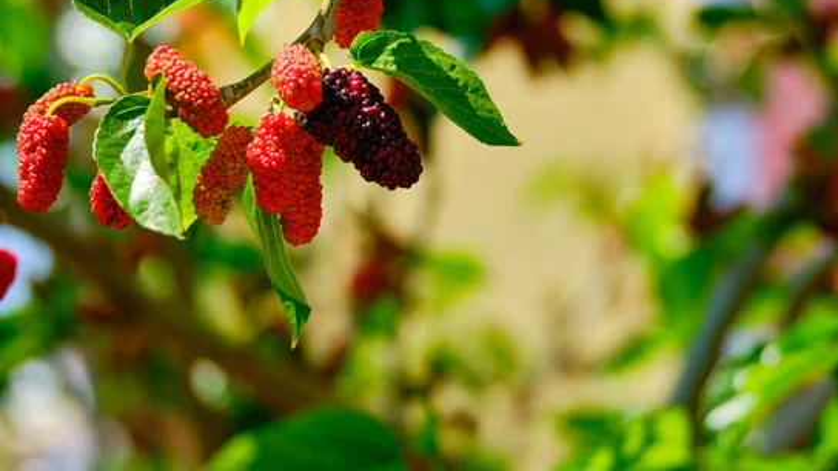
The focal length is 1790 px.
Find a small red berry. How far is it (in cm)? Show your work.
Pixel: (222, 176)
Edges: (204, 222), (241, 126)
Apparent size = sqrt((241 - 204)^2 + (222 - 126)^2) = 103 px
True size ≈ 1.9 cm
Distance = focal length * true size / apparent size = 1790 * 1.9 / 103 = 33.0 cm
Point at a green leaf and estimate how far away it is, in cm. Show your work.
Pixel: (435, 82)
Edges: (362, 33), (521, 142)
Apparent size = sqrt((521 - 362)^2 + (142 - 33)^2) = 193 px
True size ≈ 3.5 cm
Distance = focal length * true size / apparent size = 1790 * 3.5 / 193 = 32.5 cm
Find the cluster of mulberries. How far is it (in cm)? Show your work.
Pixel: (287, 176)
Edges: (271, 113), (304, 243)
Apparent size = sqrt((304 - 271)^2 + (243 - 113)^2) = 134 px
True size ≈ 2.4 cm
Distance = focal length * true size / apparent size = 1790 * 2.4 / 134 = 32.1 cm
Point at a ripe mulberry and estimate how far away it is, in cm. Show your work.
Pixel: (364, 130)
Edges: (324, 76), (413, 183)
Apparent size = sqrt((413 - 324)^2 + (183 - 76)^2) = 139 px
True size ≈ 2.6 cm
Distance = focal length * true size / apparent size = 1790 * 2.6 / 139 = 33.5 cm
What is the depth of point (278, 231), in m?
0.335
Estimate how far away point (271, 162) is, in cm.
32.0
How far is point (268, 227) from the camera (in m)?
0.335
